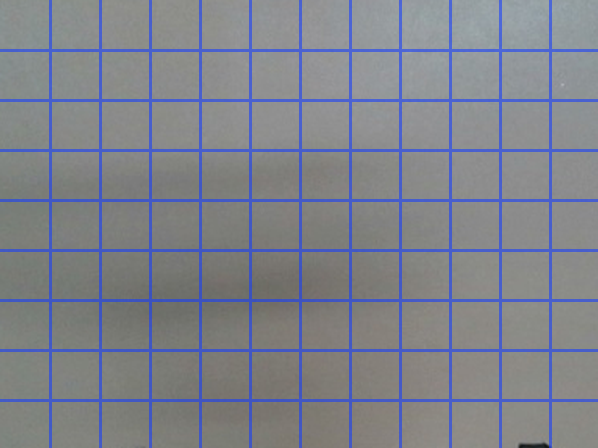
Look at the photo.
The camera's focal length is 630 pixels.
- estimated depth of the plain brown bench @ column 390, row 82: 0.50 meters
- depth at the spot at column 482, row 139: 0.50 meters
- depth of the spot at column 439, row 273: 0.53 meters
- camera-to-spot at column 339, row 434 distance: 0.58 meters
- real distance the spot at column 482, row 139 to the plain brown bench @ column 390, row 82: 0.09 meters
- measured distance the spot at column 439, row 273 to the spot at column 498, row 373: 0.11 meters
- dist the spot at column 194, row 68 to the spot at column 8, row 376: 0.34 meters
